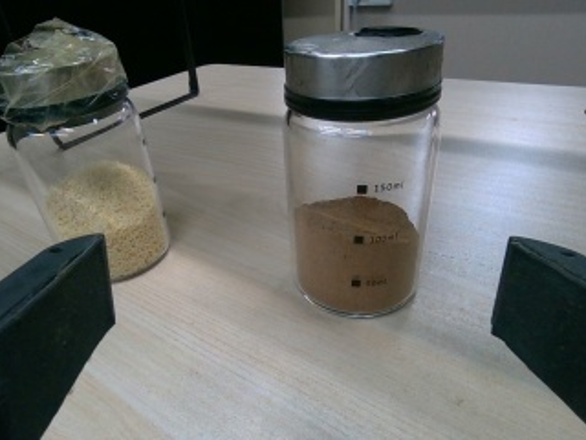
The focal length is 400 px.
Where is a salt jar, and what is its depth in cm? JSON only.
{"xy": [57, 76], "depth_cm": 15.6}
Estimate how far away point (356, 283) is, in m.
0.162
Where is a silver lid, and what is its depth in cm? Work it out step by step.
Location: (376, 63)
Edges: (284, 64), (440, 64)
Apparent size = 440 − 284 = 156 px
Actual size ≈ 5.0 cm
Distance from the camera = focal length × actual size / apparent size = 400 × 5.0 / 156 = 12.8 cm
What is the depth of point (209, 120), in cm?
41.8
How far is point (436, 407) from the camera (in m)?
0.137
